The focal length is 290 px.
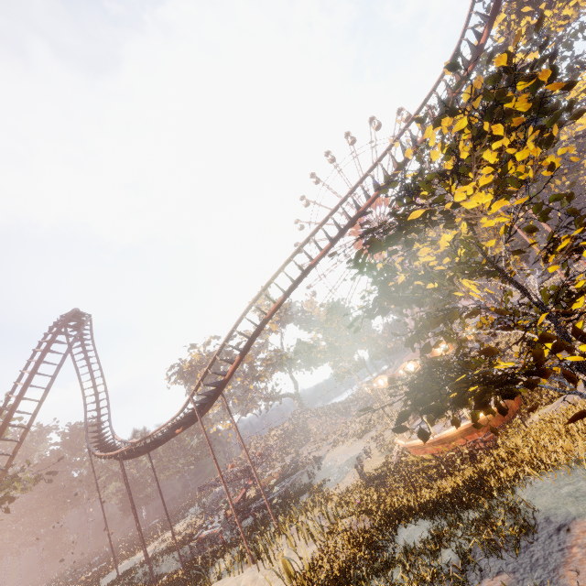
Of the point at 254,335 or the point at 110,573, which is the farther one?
the point at 110,573

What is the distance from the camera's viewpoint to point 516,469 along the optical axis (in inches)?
335

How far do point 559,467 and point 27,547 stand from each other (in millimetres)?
108045

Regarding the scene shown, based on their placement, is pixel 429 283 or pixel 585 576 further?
pixel 585 576

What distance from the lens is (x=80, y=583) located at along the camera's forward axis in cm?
3291

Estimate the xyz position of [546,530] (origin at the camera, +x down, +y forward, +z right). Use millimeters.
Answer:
(4996, 6160, 5323)

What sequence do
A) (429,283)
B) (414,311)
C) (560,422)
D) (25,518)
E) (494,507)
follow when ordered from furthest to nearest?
(25,518), (414,311), (560,422), (494,507), (429,283)

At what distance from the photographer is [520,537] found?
612 centimetres

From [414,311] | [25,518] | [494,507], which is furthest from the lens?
[25,518]

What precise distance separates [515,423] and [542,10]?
3939cm

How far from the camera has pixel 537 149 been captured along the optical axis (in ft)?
12.5

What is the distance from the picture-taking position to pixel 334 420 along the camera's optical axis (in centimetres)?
5659

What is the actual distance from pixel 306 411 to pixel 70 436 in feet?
185

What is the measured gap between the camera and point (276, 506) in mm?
22984

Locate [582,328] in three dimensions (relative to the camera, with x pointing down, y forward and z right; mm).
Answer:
(690, 5734, 5672)

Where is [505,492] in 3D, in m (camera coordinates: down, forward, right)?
(5.68, 8.35, 6.07)

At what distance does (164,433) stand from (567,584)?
2282 cm

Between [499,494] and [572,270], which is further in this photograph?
[572,270]

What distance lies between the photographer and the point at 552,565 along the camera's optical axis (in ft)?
17.5

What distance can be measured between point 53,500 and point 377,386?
7817 centimetres

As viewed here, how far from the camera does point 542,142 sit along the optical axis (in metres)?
4.02

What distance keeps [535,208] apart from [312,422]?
60.4 meters

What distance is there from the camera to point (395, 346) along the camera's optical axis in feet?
237
